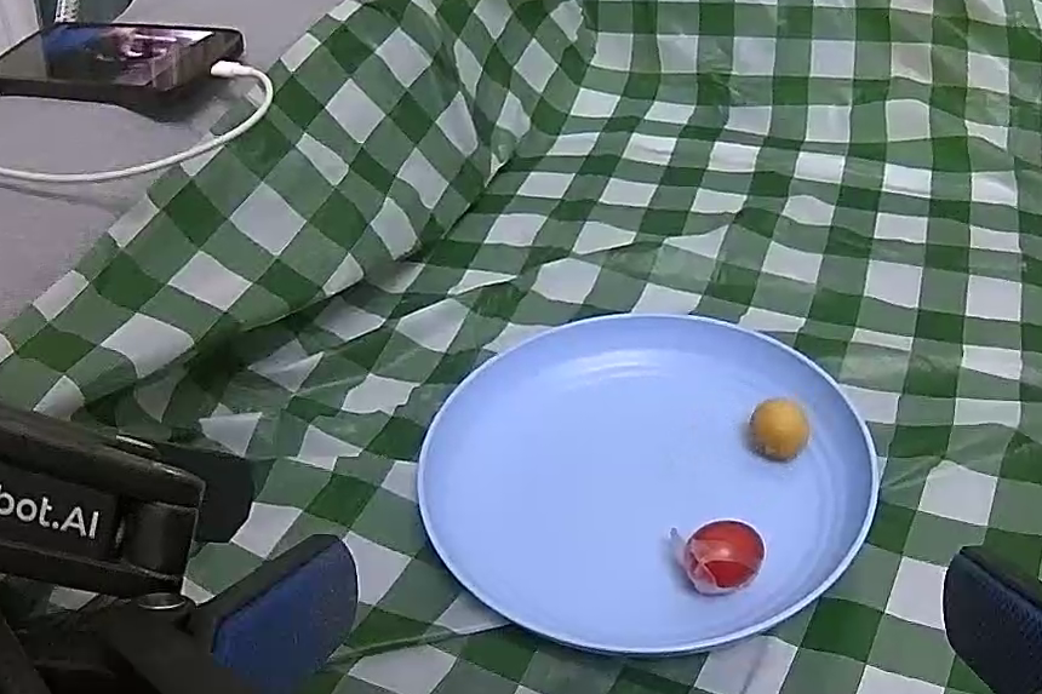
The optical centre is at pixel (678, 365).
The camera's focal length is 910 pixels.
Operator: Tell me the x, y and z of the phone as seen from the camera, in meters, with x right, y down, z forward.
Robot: -0.298, -0.151, 0.418
